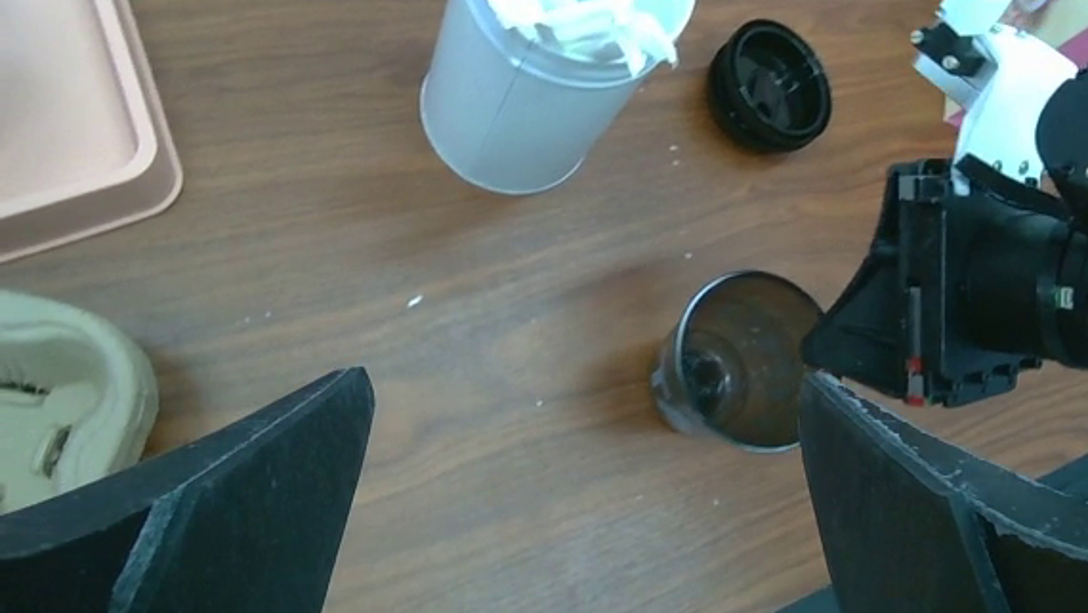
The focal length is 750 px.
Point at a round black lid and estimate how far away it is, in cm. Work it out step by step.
Location: (772, 84)
Endpoints: (723, 46), (815, 138)
Size in pixels = √((815 − 723)² + (138 − 46)²) = 130 px
Real size ≈ 8.9 cm
Distance from the camera = focal length × real size / size in pixels = 750 × 8.9 / 130 = 51.3 cm
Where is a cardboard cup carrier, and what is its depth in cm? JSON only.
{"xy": [58, 386], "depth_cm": 31.0}
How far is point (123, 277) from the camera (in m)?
0.36
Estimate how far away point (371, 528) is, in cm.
36.7
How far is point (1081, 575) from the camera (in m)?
0.06
